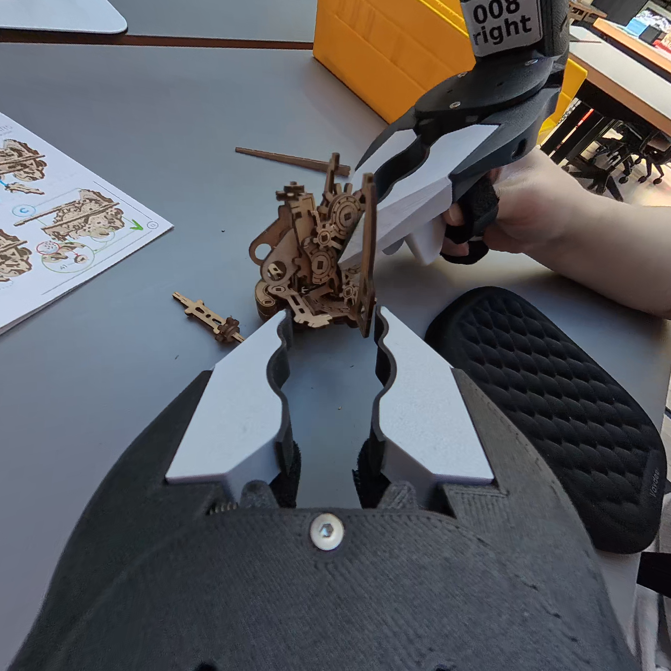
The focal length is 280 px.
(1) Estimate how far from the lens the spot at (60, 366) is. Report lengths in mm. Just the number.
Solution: 135
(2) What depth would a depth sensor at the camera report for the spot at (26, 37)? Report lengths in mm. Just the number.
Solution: 236
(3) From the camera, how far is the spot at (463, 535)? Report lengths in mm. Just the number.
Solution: 49
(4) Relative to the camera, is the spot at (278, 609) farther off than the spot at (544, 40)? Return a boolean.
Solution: False
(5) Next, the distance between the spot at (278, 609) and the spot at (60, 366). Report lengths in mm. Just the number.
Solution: 156
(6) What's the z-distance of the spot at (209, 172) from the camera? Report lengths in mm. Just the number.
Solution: 224
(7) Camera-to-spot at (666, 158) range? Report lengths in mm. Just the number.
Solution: 1867
